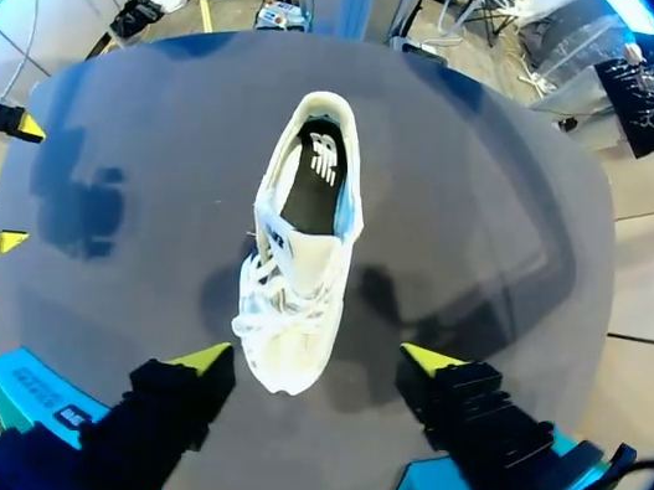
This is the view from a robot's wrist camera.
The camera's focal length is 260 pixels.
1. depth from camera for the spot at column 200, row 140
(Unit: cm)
Around 29.3 cm.
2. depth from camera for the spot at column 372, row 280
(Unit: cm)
Around 29.9 cm.
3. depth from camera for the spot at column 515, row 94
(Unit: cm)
Around 128.0 cm.
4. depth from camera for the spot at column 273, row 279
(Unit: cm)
Around 20.1 cm.
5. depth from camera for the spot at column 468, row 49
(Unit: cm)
Around 127.8 cm.
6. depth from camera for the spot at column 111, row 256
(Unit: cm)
Around 26.9 cm.
